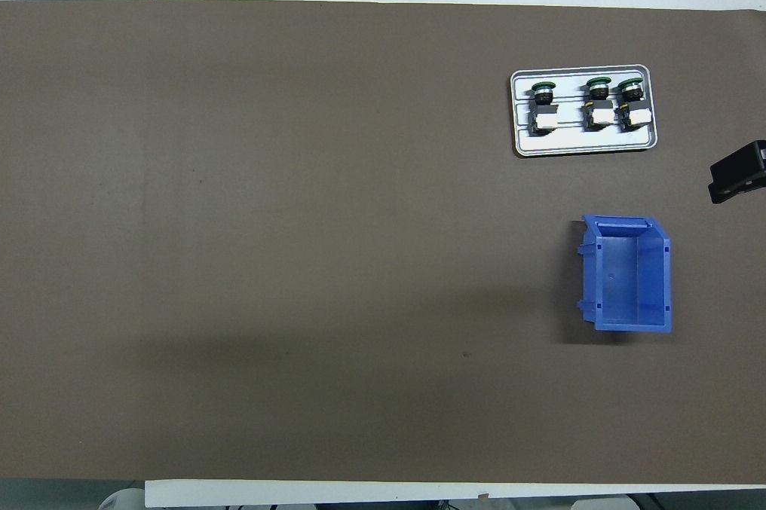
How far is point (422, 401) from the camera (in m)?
0.831
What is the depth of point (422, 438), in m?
0.823
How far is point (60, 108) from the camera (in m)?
0.875
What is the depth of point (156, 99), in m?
0.873
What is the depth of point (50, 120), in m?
0.874
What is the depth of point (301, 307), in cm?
84.4
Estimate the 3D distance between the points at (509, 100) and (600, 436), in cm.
56.8
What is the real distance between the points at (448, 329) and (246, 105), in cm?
50.7
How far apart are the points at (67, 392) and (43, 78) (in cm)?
52.5
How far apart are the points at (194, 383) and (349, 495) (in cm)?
30.4
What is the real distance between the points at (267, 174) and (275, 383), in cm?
34.4
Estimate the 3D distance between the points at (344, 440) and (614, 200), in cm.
58.9
